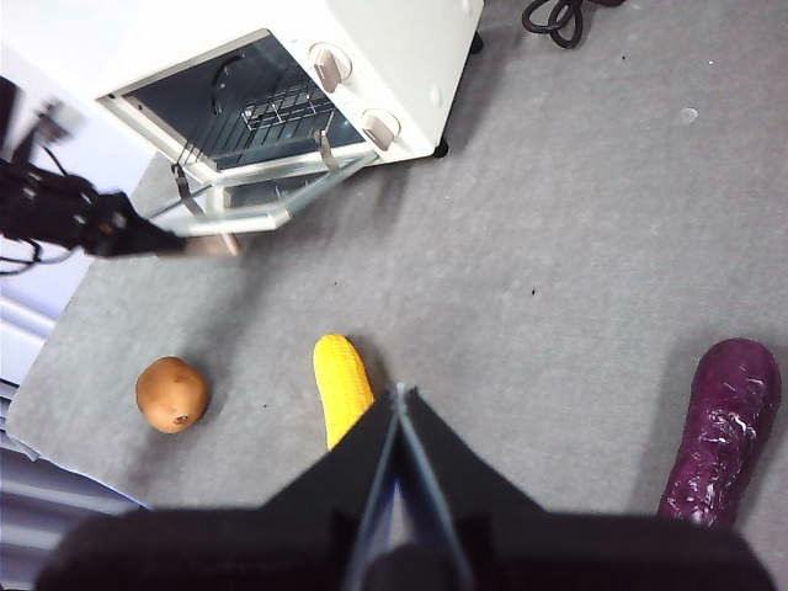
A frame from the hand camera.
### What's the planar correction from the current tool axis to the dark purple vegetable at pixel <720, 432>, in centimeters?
right 16.3 cm, down 9.7 cm

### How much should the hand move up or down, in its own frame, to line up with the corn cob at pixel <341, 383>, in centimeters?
down 15.8 cm

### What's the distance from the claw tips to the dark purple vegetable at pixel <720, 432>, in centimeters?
22.7 cm

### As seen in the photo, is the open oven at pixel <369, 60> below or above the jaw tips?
above

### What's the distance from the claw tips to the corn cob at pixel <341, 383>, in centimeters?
32.3 cm

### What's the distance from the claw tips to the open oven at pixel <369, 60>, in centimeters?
38.3 cm

